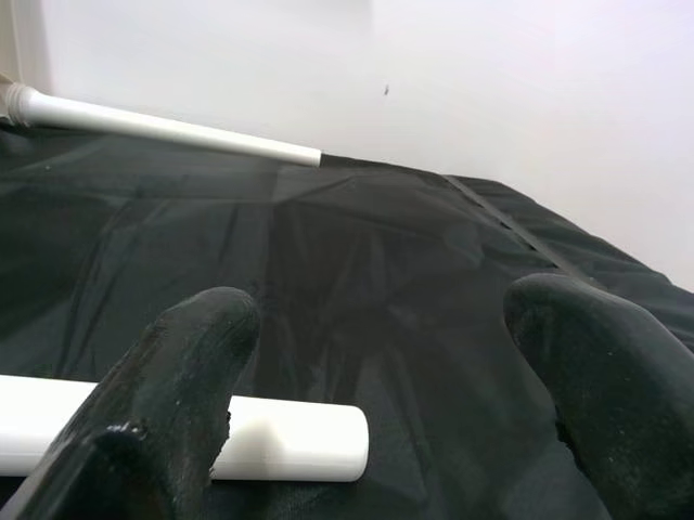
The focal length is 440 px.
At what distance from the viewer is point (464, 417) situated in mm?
183

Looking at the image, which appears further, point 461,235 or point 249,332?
point 461,235

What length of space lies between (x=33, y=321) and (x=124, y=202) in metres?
0.159

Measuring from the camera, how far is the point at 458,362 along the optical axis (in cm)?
22.0

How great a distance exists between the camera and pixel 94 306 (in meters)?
0.204

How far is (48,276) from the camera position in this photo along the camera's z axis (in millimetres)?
218

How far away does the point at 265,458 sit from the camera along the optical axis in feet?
0.452

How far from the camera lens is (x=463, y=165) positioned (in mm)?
690

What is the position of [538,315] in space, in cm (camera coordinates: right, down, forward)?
(3.8, 1.3, 8.6)

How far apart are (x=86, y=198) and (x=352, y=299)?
0.214 meters

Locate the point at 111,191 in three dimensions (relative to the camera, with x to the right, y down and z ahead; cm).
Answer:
(-18.4, -4.7, 34.6)

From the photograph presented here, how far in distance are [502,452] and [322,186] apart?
31.8 centimetres

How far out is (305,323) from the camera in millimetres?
225

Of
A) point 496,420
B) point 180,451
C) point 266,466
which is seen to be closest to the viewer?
point 180,451

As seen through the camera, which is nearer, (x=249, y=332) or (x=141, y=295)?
(x=249, y=332)

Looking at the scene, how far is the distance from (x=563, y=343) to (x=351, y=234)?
0.271 metres

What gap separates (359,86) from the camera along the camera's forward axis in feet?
2.068

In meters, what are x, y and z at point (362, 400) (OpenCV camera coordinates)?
(0.007, 0.062, 0.181)

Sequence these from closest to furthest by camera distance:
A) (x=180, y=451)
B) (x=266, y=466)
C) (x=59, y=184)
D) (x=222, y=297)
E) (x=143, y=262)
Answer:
1. (x=180, y=451)
2. (x=222, y=297)
3. (x=266, y=466)
4. (x=143, y=262)
5. (x=59, y=184)

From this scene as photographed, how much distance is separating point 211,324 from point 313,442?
0.084 m

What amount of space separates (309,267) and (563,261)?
0.847ft

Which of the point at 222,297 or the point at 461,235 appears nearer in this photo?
the point at 222,297

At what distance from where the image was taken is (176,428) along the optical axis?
6.0 cm
